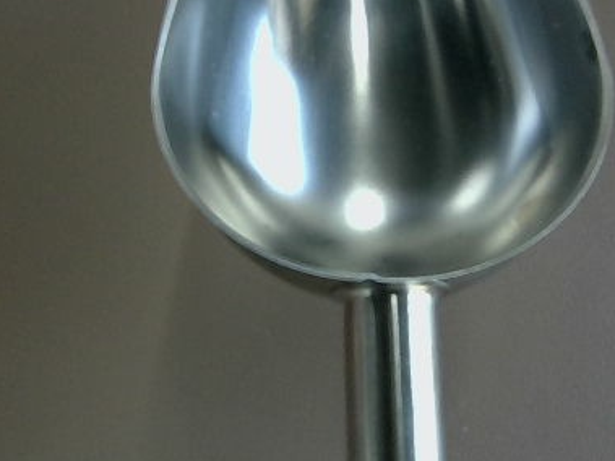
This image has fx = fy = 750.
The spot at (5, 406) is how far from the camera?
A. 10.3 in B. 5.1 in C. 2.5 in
A. 10.3 in
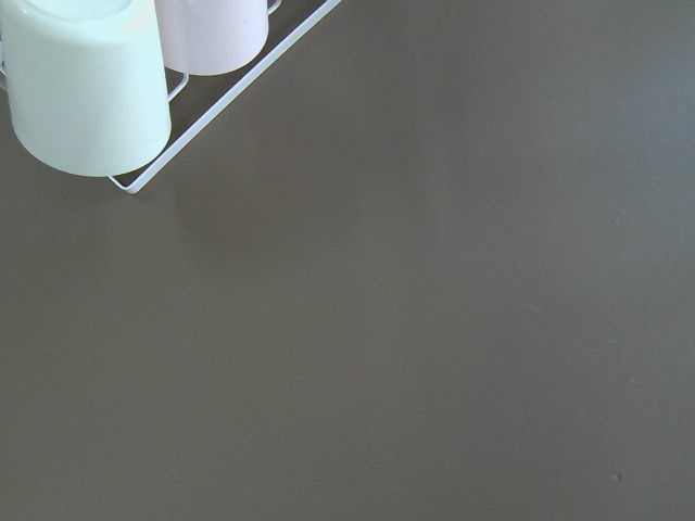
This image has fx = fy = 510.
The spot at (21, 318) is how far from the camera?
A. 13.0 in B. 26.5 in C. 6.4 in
A. 13.0 in
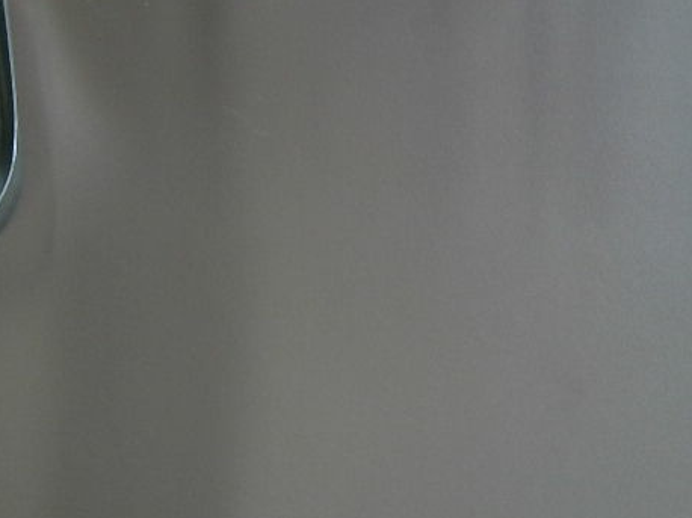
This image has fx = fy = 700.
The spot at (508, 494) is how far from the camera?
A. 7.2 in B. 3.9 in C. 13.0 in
C. 13.0 in
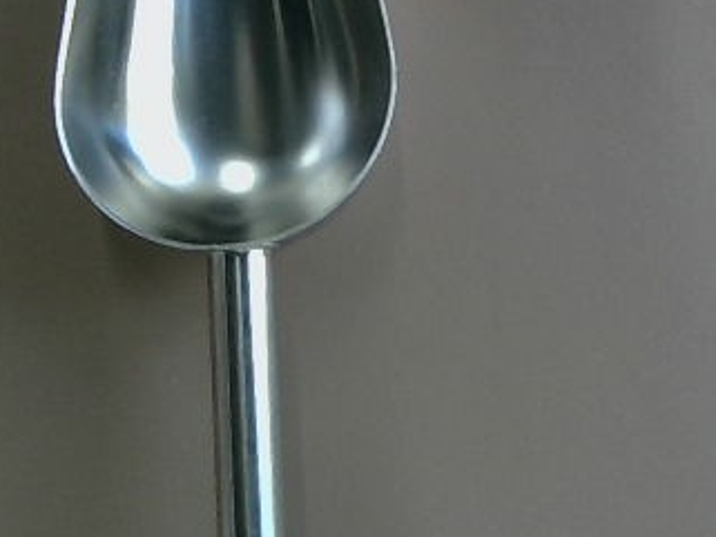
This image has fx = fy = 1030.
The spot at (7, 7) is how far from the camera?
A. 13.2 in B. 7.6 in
A. 13.2 in
